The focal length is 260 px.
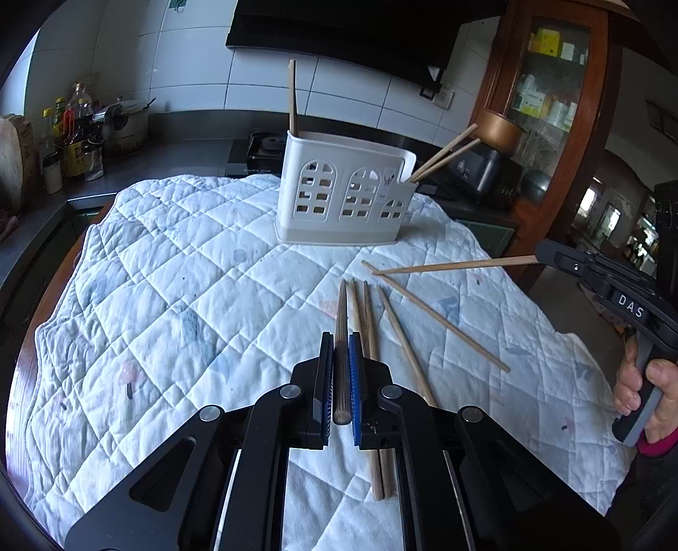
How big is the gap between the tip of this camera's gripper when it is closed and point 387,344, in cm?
13.6

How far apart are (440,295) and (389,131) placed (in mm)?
1001

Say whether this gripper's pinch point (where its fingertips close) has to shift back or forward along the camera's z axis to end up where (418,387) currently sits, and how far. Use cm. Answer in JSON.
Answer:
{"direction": "forward", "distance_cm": 9.0}

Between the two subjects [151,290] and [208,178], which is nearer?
[151,290]

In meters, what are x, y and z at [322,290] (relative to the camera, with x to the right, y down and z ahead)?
(-0.023, 0.018, 0.294)

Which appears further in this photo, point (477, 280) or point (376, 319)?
point (477, 280)

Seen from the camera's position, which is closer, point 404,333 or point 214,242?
point 404,333

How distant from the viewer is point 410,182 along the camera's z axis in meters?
0.355

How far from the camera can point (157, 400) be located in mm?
149

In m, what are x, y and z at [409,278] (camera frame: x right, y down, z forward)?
(0.093, 0.006, 0.357)

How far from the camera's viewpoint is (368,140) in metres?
1.042

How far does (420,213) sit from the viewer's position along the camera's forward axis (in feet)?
1.850

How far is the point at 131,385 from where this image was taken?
14.7 centimetres

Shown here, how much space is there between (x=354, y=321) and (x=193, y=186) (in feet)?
1.331

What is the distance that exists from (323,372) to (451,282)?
1.095 ft

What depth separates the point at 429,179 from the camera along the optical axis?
3.094ft

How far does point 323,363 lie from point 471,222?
35.33 inches

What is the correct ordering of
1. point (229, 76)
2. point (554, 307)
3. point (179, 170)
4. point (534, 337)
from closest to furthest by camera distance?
1. point (534, 337)
2. point (179, 170)
3. point (229, 76)
4. point (554, 307)

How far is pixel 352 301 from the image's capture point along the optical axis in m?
0.289

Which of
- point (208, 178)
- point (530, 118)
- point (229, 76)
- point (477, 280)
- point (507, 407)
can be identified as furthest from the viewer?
point (530, 118)

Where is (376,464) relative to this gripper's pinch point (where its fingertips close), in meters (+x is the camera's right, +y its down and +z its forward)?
(0.026, 0.105, 0.023)

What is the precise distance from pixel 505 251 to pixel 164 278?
1.229 m

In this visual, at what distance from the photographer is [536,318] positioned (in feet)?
1.170

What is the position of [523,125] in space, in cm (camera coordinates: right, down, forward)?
(87.3, -71.6, 88.0)

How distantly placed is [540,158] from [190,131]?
4.883 ft

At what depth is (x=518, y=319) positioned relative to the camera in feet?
1.109

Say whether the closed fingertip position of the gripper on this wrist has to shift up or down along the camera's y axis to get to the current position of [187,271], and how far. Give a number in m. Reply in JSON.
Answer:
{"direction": "up", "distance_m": 0.039}
